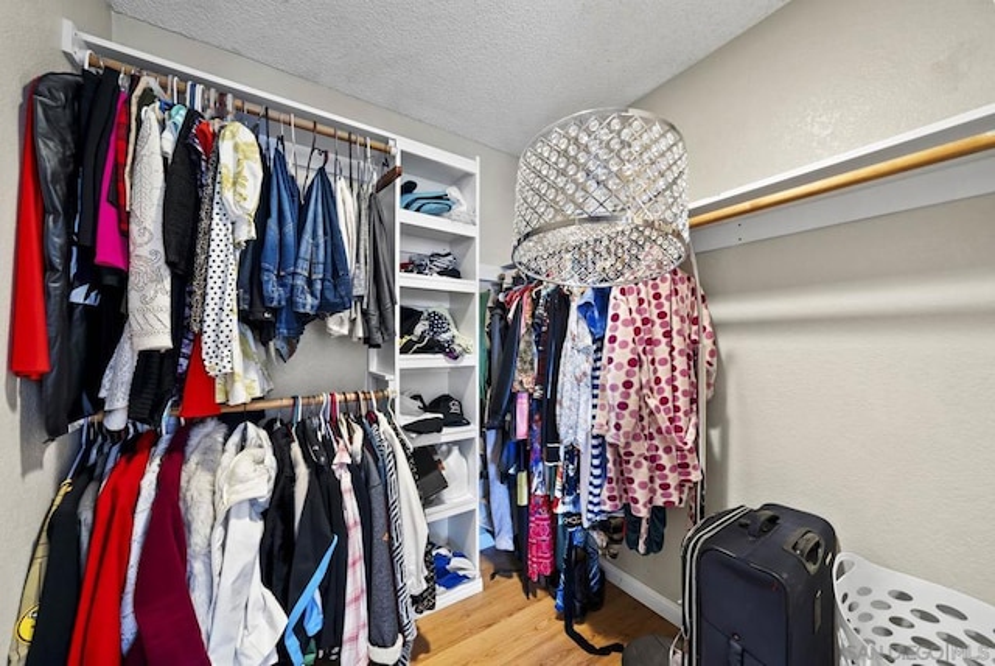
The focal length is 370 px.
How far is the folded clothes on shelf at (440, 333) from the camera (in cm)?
171.4
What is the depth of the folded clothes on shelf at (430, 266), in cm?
175.1
